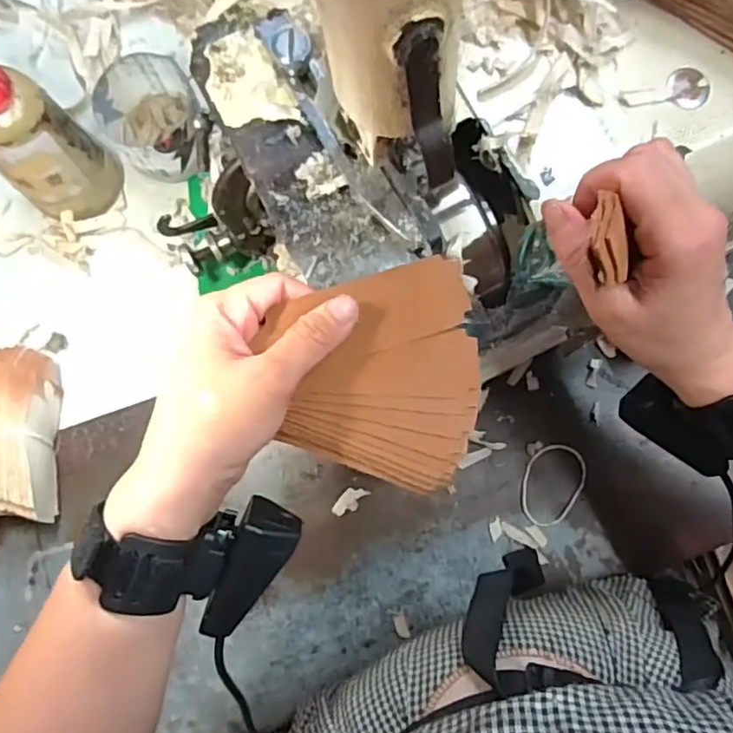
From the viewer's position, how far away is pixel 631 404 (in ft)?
1.138

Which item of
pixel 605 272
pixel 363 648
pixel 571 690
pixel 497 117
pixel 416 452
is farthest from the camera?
pixel 363 648

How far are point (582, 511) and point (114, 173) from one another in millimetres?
431

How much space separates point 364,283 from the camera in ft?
1.027

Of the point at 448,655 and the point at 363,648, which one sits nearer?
the point at 448,655

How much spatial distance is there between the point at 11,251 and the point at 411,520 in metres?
0.358

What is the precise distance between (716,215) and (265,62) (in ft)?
0.823

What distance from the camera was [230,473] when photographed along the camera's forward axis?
0.279m

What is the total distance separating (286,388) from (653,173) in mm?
187

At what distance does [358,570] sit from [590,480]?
184 millimetres

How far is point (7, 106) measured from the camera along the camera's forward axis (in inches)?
16.23

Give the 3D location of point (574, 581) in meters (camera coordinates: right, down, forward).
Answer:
(0.153, 0.158, 0.414)

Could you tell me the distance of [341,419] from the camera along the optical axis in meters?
0.290

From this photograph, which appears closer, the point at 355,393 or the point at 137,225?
the point at 355,393

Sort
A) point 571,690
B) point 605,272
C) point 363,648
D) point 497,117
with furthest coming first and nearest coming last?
1. point 363,648
2. point 497,117
3. point 605,272
4. point 571,690

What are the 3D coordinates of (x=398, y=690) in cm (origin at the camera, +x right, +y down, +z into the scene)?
(1.8, 17.4, 30.9)

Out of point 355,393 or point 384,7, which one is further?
point 355,393

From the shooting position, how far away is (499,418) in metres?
0.449

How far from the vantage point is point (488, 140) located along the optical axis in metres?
0.339

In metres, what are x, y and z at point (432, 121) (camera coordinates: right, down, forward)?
(0.027, -0.091, 0.238)

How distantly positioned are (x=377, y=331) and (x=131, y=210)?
28.6 centimetres

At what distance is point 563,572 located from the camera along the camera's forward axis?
1.368ft

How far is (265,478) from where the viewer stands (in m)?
0.458
